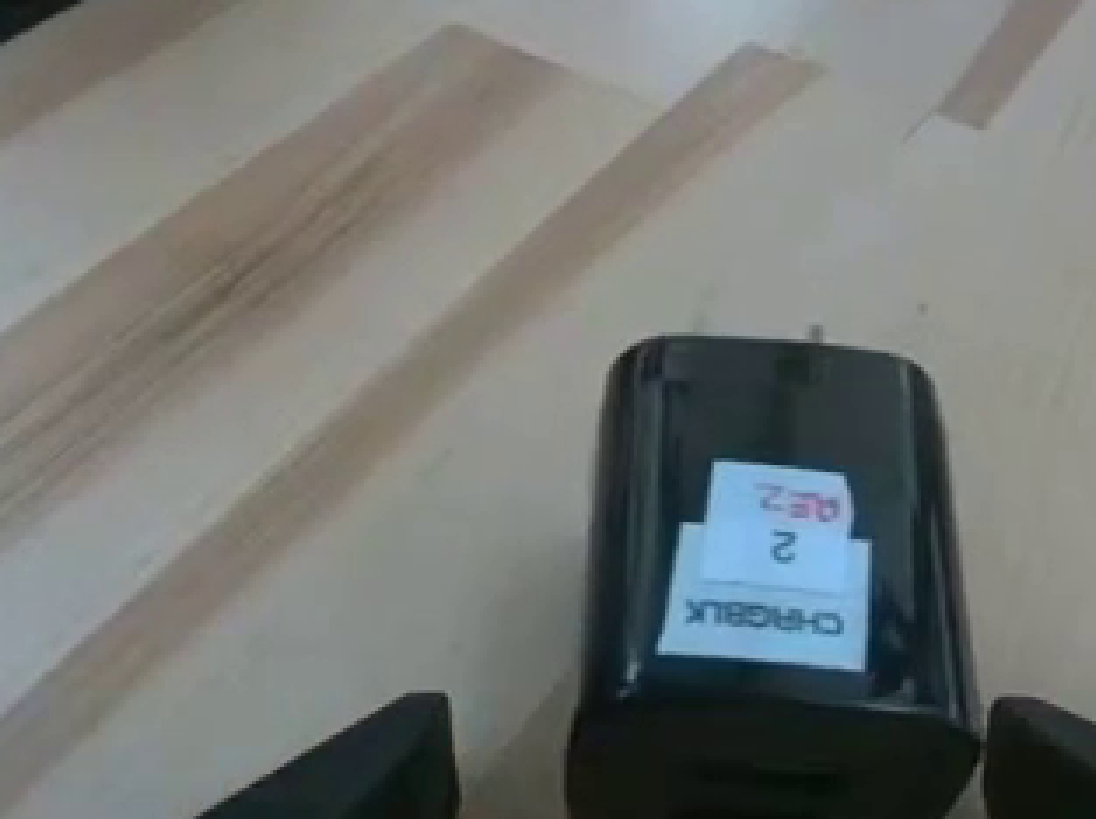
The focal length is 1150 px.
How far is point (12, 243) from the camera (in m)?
0.154
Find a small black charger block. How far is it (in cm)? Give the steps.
Position in the image: (775, 733)
Edge pixels: (590, 588), (963, 621)
Size in pixels = sqrt((963 - 590)**2 + (621 - 588)**2) = 374 px
Physical size ~ 3.0 cm
Depth = focal length * physical size / size in pixels = 1150 * 3.0 / 374 = 9.2 cm
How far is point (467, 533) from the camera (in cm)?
13.0
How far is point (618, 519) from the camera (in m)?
0.095
